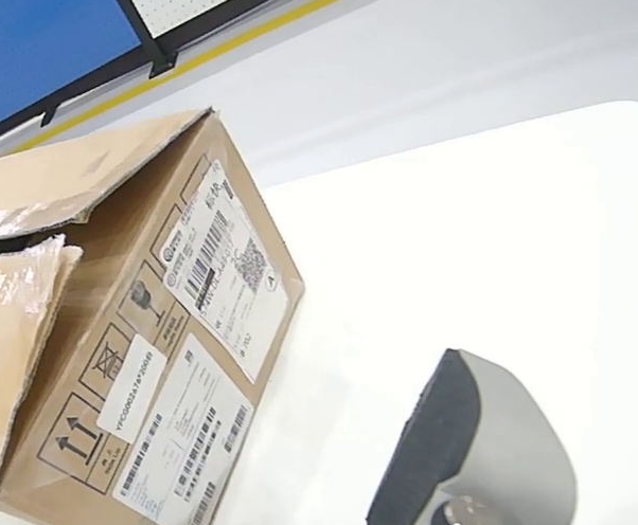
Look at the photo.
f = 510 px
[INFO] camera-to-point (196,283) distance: 11.0 in
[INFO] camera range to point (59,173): 11.1 in
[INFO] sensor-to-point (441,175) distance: 16.9 in
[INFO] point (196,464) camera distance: 11.1 in
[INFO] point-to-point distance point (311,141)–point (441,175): 41.8 in
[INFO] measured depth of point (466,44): 59.5 in
